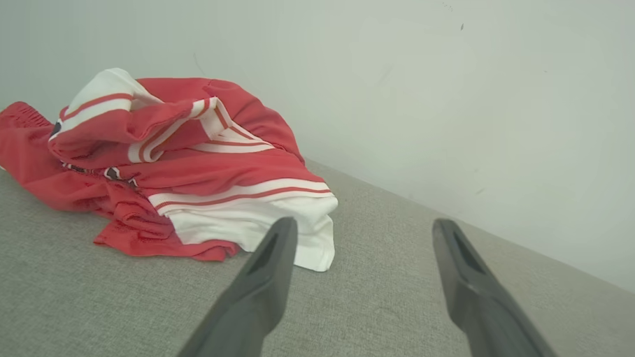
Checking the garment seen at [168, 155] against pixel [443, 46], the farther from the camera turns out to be pixel [443, 46].
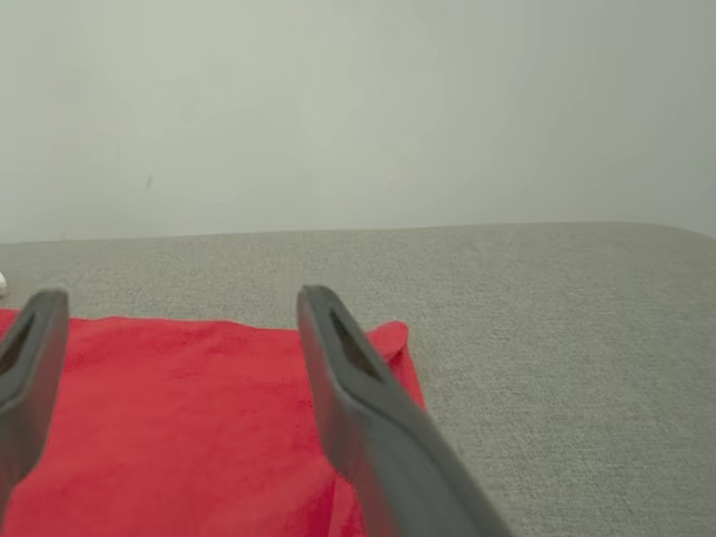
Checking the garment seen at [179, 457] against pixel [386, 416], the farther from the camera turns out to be the garment seen at [179, 457].
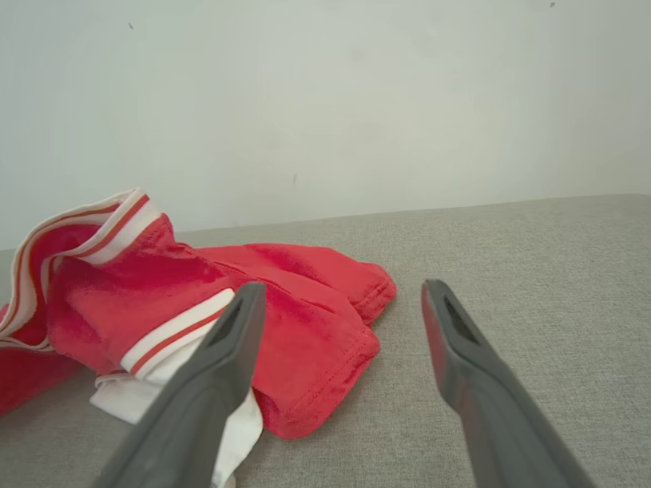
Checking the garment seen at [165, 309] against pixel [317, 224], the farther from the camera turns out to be pixel [317, 224].
